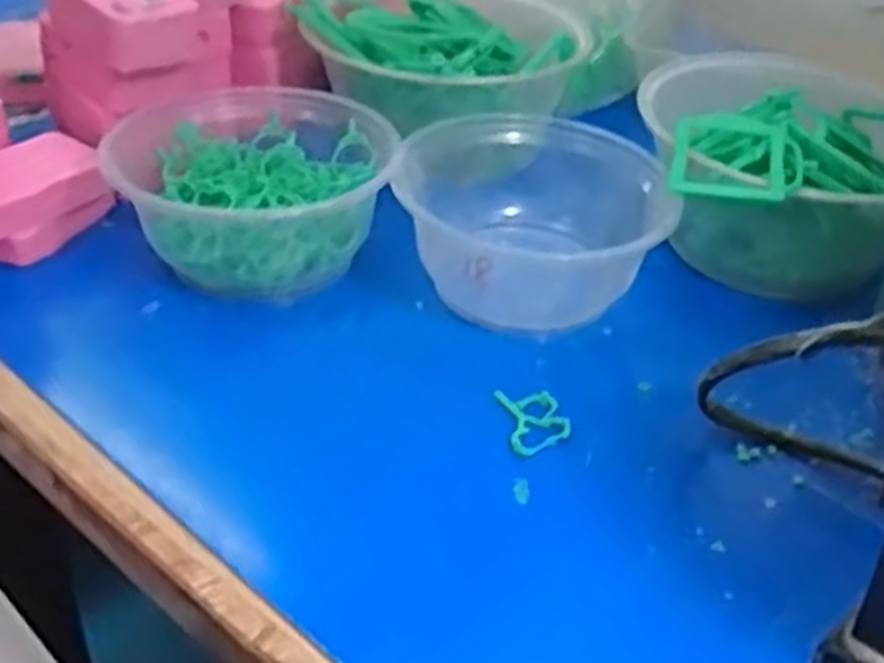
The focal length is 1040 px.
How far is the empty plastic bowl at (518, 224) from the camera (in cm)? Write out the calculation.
Edges: (399, 203), (681, 203)
True size ≈ 13.9 cm
Apparent size = 681 - 399 = 282 px
Depth = focal length * true size / apparent size = 1040 * 13.9 / 282 = 51.3 cm
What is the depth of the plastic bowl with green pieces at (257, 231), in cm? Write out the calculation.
Edges: (98, 160), (395, 160)
True size ≈ 14.8 cm
Apparent size = 395 - 98 = 297 px
Depth = focal length * true size / apparent size = 1040 * 14.8 / 297 = 51.8 cm
